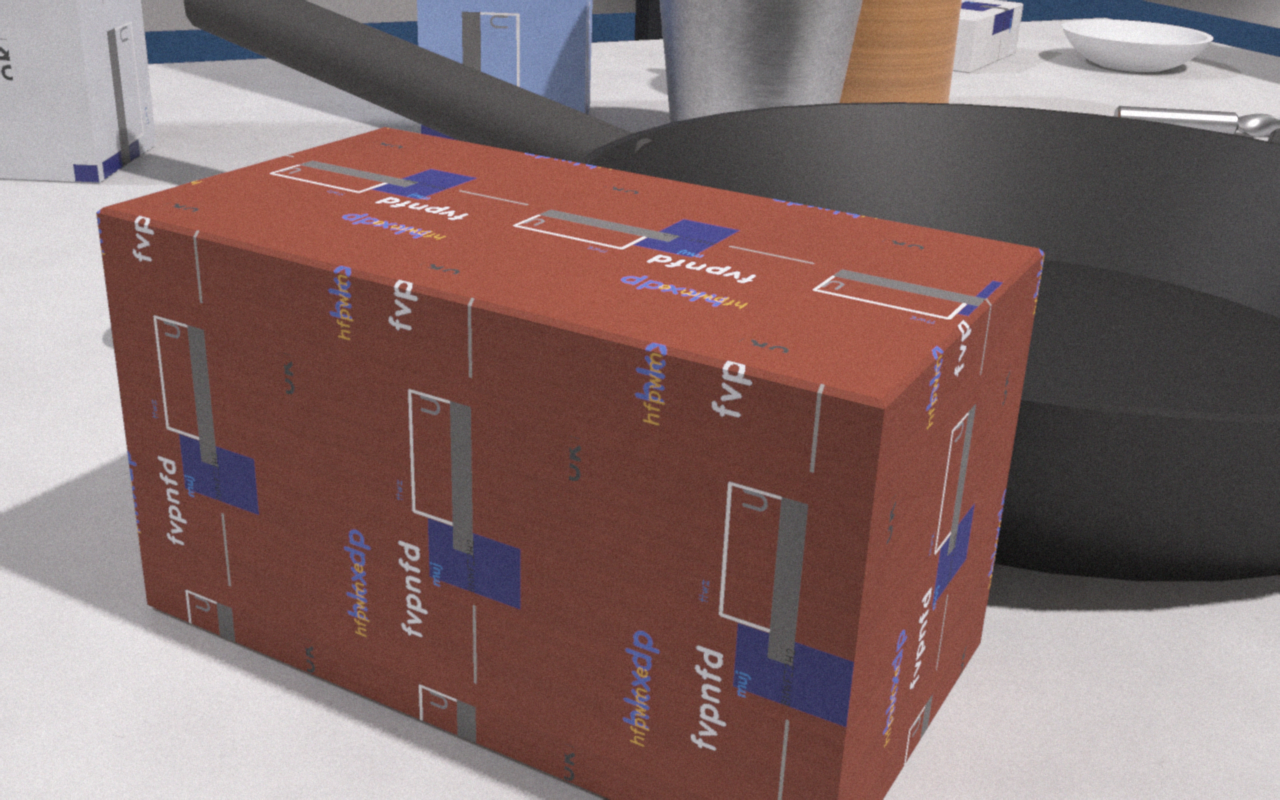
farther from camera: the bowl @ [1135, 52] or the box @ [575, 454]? the bowl
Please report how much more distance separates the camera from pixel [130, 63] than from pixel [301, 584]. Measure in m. around 0.284 m
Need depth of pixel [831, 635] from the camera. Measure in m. around 0.171 m
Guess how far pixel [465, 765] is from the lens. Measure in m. around 0.208 m
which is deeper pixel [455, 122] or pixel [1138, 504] pixel [455, 122]
